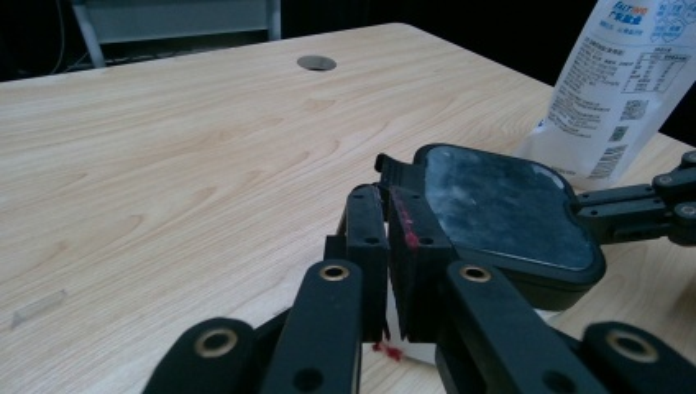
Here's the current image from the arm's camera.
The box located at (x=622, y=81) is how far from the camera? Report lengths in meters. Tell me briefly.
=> From the lens, the box located at (x=622, y=81) is about 0.244m away.
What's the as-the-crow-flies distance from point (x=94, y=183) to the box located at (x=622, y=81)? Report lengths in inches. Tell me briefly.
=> Going straight from point (x=94, y=183) to the box located at (x=622, y=81) covers 14.7in.
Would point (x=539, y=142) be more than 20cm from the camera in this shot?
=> yes
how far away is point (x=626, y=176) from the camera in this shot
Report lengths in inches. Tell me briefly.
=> Point (x=626, y=176) has a depth from the camera of 13.2in.
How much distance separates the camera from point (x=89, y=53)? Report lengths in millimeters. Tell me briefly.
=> The camera sees point (x=89, y=53) at a depth of 1295mm.
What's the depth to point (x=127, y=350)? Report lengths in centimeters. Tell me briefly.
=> The distance from the camera to point (x=127, y=350) is 16.9cm.
